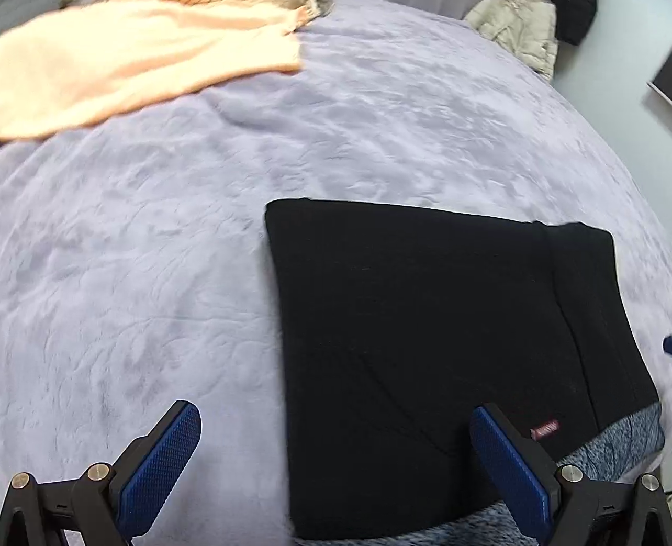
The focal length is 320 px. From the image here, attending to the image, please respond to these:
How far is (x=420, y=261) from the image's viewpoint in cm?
17.0

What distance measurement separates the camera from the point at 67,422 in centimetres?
12.3

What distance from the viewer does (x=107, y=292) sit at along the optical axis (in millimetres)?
174

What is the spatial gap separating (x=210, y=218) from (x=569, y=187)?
18.32 inches

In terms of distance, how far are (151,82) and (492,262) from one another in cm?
44.1

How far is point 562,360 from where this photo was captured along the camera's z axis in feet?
0.482

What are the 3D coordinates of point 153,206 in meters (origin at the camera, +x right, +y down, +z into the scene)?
(-0.144, -0.056, 0.224)

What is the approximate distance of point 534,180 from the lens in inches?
13.86

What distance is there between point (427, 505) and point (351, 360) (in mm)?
70

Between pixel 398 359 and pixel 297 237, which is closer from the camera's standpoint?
pixel 398 359

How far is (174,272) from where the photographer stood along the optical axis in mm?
191

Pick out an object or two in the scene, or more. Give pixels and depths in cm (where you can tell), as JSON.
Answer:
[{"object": "black pants", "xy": [435, 330], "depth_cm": 14.8}, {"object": "peach garment", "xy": [121, 62]}, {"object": "lilac bed cover", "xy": [121, 266], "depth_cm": 18.8}, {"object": "jacket", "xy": [519, 25]}]

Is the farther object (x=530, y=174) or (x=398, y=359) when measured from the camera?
(x=530, y=174)

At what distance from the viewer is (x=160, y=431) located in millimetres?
83

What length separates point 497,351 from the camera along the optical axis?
14.5cm

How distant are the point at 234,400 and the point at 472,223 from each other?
0.576 ft

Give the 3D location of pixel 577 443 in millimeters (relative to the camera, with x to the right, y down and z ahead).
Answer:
(131, 85, 119)

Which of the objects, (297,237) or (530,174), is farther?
(530,174)
